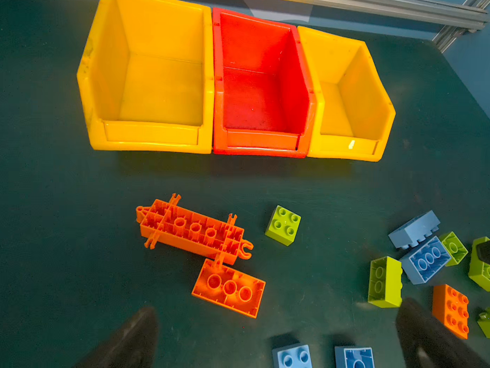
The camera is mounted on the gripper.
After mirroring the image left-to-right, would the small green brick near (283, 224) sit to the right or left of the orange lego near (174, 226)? Left
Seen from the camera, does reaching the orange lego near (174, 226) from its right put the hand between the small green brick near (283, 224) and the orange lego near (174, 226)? Yes
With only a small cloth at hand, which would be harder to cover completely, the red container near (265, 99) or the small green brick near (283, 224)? The red container
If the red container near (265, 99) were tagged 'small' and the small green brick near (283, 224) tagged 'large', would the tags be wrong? Yes
